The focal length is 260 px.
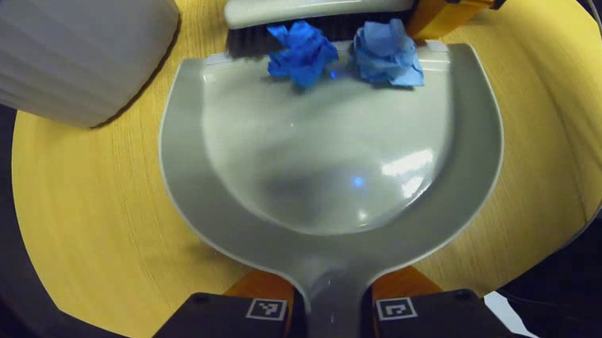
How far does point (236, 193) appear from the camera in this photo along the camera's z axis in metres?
0.15

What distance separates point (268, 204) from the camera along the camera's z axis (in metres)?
0.15

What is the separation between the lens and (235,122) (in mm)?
152

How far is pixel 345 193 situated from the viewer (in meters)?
0.14

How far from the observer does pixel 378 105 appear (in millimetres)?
140

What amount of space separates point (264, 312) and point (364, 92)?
0.14m

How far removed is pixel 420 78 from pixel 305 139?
0.08 m

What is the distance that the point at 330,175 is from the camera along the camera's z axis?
0.466ft

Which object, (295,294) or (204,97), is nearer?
(295,294)

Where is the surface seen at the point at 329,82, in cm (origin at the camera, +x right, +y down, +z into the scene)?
(1.7, -6.0, 14.3)

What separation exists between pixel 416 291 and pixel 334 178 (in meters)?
0.08

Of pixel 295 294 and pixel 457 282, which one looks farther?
pixel 457 282

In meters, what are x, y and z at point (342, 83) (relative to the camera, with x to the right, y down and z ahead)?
(0.025, -0.058, 0.142)

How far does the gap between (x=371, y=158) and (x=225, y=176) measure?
88 mm

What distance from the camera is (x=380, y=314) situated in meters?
0.07

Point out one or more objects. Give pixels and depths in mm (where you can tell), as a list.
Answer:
- ribbed white garbage bin [68,42]
- broom [314,4]
- dustpan [330,177]: 142 mm

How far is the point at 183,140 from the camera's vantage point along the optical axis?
0.14 meters
